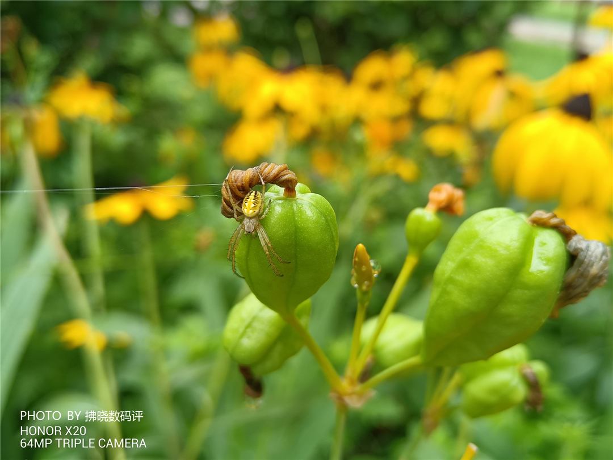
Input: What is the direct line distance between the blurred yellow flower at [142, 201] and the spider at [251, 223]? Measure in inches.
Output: 8.5 in
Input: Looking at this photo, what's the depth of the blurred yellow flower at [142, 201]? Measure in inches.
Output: 11.8 in
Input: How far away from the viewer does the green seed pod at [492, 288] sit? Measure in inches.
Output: 4.1 in
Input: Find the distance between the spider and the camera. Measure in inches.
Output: 3.8 in
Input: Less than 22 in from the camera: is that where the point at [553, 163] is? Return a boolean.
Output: true
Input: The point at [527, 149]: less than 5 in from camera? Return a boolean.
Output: false
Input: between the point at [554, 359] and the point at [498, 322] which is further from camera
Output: the point at [554, 359]
